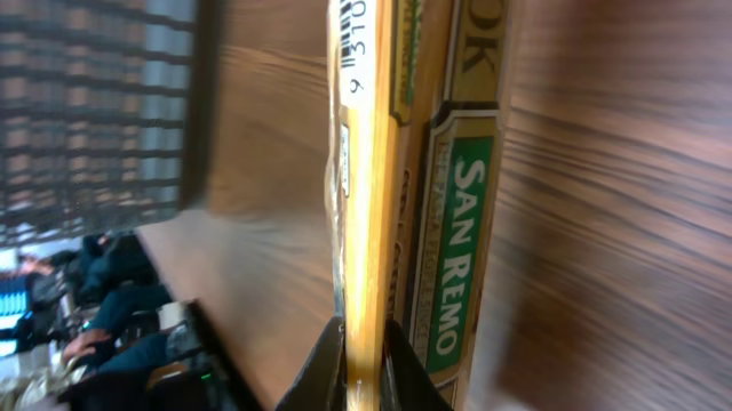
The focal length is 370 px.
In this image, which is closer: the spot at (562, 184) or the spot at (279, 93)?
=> the spot at (562, 184)
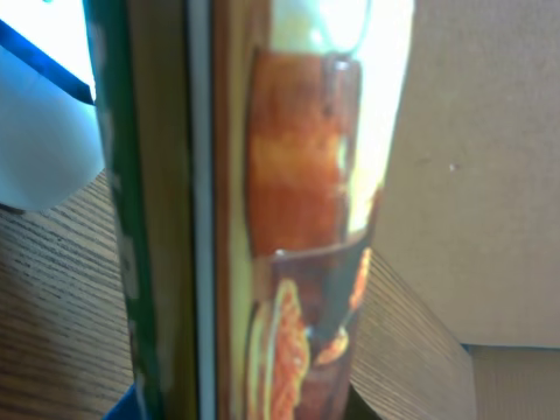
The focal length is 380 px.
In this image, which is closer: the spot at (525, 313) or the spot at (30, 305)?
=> the spot at (30, 305)
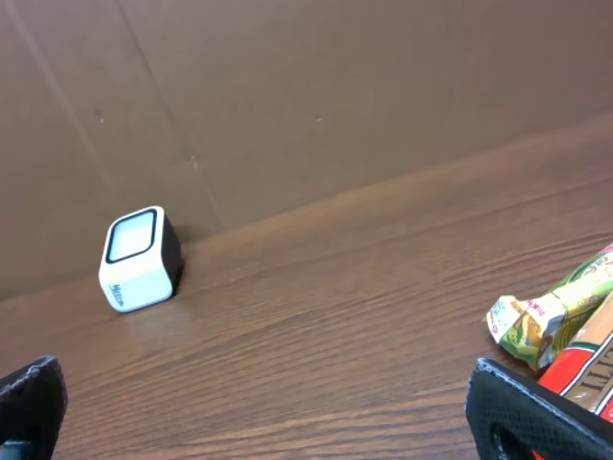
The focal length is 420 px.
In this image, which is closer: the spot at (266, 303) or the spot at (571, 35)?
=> the spot at (266, 303)
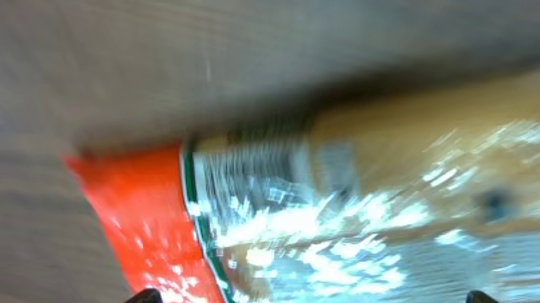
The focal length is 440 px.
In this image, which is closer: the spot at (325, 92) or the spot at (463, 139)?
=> the spot at (463, 139)
